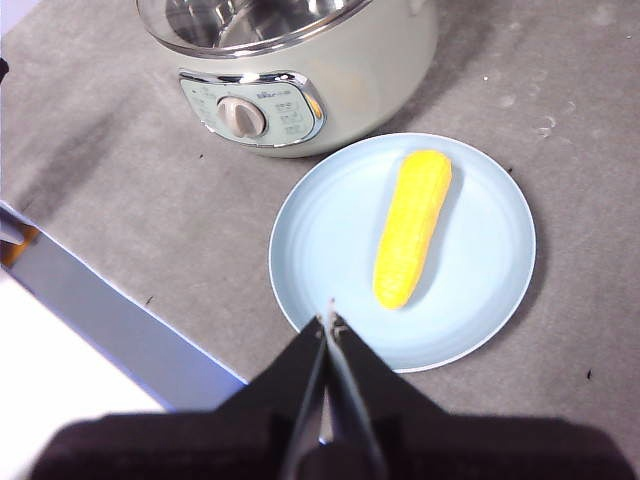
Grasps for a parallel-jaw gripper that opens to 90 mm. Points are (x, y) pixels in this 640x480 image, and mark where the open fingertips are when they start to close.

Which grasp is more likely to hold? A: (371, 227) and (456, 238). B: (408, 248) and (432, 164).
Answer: A

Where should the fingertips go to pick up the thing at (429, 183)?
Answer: [[377, 226], [447, 242]]

